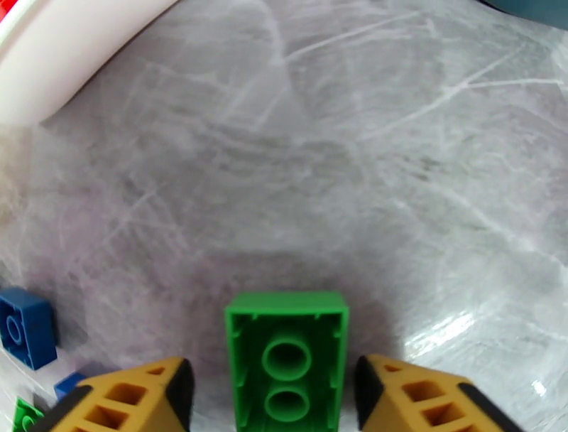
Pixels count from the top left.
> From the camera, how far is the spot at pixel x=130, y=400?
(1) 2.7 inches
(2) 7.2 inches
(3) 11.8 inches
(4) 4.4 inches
1
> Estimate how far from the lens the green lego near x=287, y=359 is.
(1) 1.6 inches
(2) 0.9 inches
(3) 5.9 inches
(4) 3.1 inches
4
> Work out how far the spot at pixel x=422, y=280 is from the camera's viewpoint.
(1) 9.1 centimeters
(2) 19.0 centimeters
1
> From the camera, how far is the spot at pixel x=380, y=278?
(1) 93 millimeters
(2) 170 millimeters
1
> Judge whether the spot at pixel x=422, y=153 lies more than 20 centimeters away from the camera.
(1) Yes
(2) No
2
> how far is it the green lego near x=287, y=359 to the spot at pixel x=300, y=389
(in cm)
1.0 centimeters
